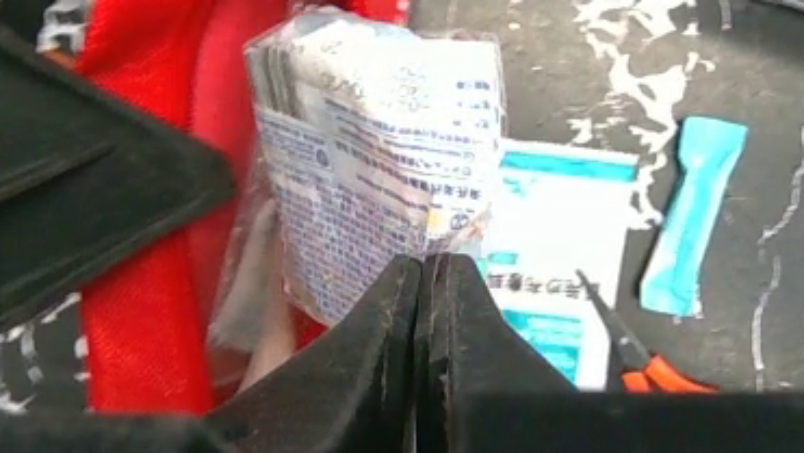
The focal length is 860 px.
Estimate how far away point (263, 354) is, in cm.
21.3
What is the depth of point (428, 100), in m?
0.14
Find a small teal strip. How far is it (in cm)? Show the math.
Position in the image: (690, 211)
Edges: (667, 312), (716, 119)
Apparent size = √((716 - 667)² + (312 - 119)²) = 199 px
Actual size ≈ 7.5 cm
Distance = focal length × actual size / apparent size = 860 × 7.5 / 199 = 32.4 cm
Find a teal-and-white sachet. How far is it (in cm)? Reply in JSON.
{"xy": [555, 243], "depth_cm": 32.4}
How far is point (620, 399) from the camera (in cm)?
3.4
